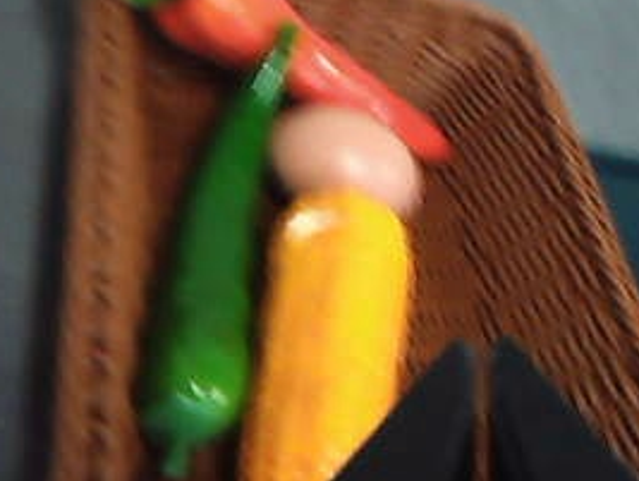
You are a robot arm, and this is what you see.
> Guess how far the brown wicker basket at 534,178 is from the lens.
About 17.5 in
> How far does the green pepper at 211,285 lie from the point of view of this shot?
About 13.9 in
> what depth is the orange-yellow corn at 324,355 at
About 13.2 in
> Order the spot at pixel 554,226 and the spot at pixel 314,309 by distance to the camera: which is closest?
The spot at pixel 314,309
